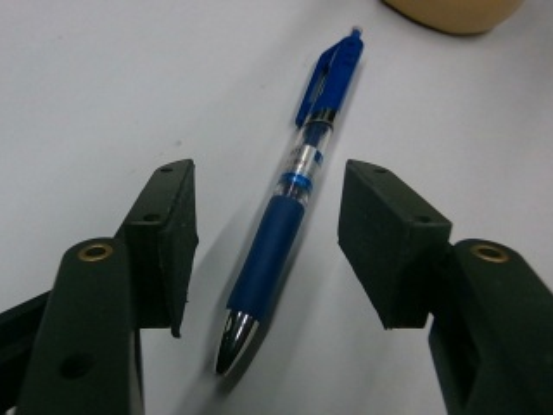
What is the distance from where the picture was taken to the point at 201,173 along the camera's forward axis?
13.1 cm

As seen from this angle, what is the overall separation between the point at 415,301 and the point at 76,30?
0.569ft

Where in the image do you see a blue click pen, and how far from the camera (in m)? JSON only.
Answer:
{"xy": [291, 199], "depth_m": 0.118}

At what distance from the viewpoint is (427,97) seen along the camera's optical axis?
0.163m

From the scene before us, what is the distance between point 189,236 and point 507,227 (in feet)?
0.359

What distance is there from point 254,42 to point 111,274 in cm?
13.8

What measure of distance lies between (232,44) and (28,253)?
11.9cm

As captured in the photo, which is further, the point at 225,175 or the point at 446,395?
the point at 225,175

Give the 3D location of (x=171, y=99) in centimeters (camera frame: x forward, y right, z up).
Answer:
(14.6, -4.2, 4.3)

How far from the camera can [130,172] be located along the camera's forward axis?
128 millimetres

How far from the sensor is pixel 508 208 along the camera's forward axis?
0.140 metres

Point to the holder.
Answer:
(455, 14)

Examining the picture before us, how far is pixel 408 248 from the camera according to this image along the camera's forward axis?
0.074 metres

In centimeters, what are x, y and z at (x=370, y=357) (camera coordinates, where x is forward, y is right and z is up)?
(10.9, 2.6, -4.2)

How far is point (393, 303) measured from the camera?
0.261 feet

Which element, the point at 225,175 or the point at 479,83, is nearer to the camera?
the point at 225,175

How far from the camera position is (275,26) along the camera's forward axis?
6.91 inches

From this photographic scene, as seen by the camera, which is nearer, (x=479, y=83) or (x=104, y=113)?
(x=104, y=113)

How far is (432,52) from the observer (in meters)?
0.178
